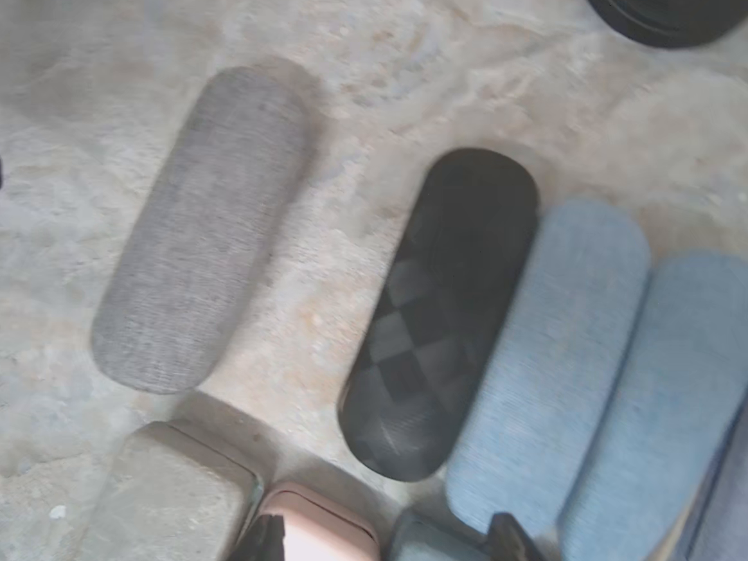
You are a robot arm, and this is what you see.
Q1. Operator question: how far should I jog the arm left/right and up/down to center on the pink case at x=330, y=540?
A1. 2.6 centimeters to the left and 10.6 centimeters down

Q2. find the forward offset of the pink case at x=330, y=540 from the fingertips along the gripper's pointing direction
A2. Approx. 7.1 centimeters

